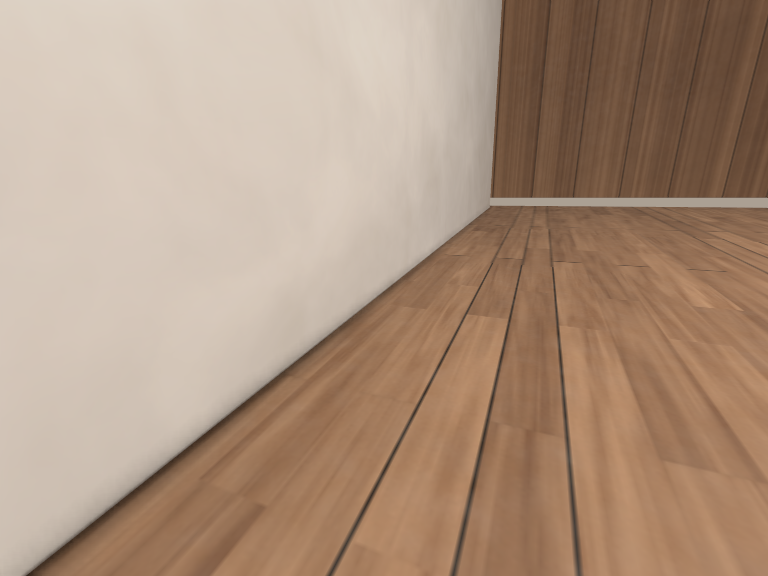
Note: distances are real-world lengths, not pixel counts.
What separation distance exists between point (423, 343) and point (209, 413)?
0.40 m

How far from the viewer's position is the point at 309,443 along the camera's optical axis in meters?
0.47

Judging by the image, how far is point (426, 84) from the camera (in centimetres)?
120.9

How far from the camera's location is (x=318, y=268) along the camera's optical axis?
707mm

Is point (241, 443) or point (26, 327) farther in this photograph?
point (241, 443)

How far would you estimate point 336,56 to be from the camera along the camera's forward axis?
2.281 feet

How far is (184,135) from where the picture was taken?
1.375 feet

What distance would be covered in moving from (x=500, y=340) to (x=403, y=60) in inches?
31.96

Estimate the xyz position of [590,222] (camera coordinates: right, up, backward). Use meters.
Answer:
(1.232, 0.391, -2.146)

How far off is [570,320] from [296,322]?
0.60 metres

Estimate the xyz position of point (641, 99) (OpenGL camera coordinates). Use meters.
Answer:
(2.338, 1.711, -3.266)

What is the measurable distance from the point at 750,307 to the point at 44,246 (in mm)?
1287

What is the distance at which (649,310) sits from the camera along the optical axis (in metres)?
0.86

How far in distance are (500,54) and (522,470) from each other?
4173mm

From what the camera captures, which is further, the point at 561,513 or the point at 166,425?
the point at 166,425

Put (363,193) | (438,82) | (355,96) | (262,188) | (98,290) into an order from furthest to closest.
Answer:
(438,82) → (363,193) → (355,96) → (262,188) → (98,290)

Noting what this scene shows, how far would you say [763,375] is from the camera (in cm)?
58.7

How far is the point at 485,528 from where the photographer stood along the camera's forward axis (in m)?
0.35

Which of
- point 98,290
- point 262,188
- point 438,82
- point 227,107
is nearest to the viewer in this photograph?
point 98,290

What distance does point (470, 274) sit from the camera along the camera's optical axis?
3.900 ft

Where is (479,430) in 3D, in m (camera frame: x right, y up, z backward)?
(0.129, -0.192, -0.485)

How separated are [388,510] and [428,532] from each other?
4.6 centimetres
